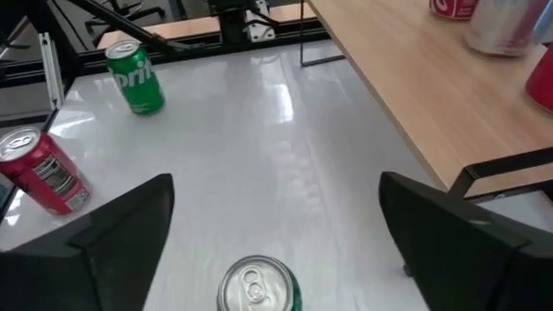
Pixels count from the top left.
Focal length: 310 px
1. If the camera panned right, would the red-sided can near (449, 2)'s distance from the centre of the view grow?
No
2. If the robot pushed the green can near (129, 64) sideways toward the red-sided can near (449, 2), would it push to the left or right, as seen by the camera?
Right
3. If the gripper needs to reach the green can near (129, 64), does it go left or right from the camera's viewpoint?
Left
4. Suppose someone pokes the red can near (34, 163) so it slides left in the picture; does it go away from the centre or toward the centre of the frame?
Away from the centre
